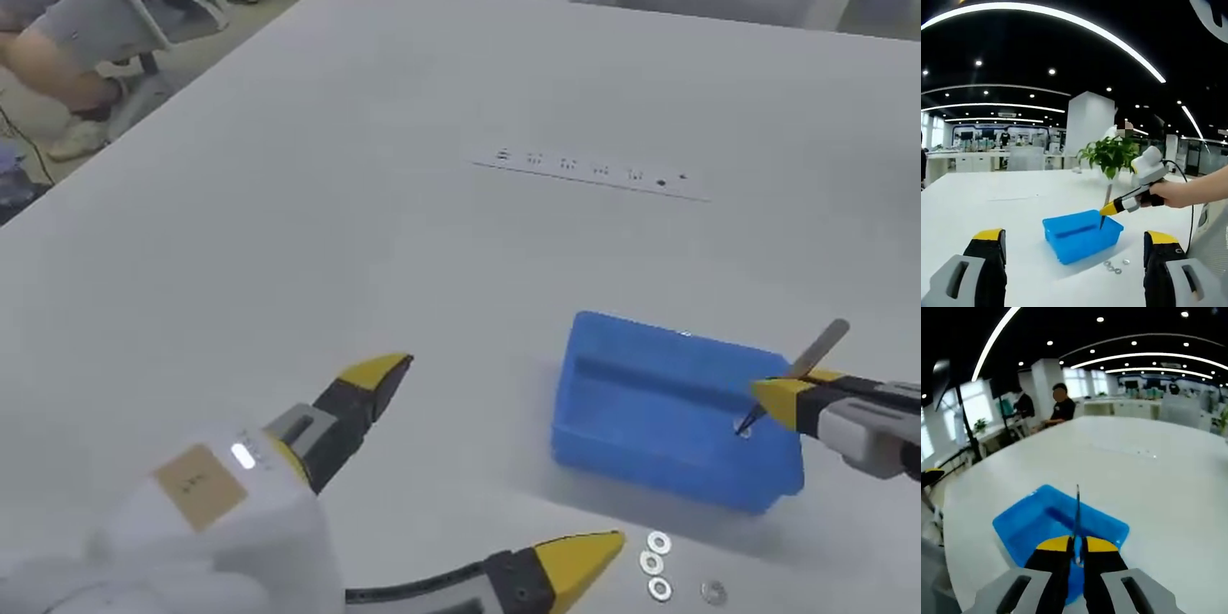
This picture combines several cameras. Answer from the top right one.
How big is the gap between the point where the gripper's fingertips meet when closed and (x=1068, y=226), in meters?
0.243

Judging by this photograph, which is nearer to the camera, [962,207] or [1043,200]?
[962,207]

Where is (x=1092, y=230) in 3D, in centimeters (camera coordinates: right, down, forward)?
(5.2, 21.7, 33.8)

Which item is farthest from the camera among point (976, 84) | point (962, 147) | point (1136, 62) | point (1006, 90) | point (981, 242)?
point (962, 147)

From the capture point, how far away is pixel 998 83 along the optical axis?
9.512 ft

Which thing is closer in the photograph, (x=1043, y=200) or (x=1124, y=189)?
(x=1043, y=200)

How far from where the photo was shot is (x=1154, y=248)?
0.063 meters

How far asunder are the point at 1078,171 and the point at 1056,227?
899 millimetres

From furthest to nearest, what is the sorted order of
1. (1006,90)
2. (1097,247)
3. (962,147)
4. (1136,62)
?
1. (962,147)
2. (1006,90)
3. (1136,62)
4. (1097,247)

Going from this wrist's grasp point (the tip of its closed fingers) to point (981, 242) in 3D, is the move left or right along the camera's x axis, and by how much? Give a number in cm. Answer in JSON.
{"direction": "left", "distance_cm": 7.0}

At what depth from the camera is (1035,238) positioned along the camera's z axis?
0.281 m

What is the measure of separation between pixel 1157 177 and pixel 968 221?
0.528 m

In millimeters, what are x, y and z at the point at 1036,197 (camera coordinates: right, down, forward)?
(-168, 193, 555)

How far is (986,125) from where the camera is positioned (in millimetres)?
4596

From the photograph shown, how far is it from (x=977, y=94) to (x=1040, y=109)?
8.497ft

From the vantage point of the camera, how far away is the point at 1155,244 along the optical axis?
0.067m

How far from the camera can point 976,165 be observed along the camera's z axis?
2.040m

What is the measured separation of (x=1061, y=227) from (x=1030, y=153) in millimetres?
1455

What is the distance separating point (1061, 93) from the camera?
3812 mm

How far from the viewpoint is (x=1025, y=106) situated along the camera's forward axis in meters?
4.700

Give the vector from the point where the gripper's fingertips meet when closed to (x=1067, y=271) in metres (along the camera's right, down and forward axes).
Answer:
(-0.018, 0.155, 0.076)

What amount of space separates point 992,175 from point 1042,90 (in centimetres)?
346.0

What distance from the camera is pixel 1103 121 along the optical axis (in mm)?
3426

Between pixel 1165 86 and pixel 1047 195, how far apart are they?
334.8 centimetres

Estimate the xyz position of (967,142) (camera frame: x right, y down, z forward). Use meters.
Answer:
(-4.066, -0.542, 3.948)

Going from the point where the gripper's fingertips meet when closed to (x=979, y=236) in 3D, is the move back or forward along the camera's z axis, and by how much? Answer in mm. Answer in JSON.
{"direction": "back", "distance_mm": 40}
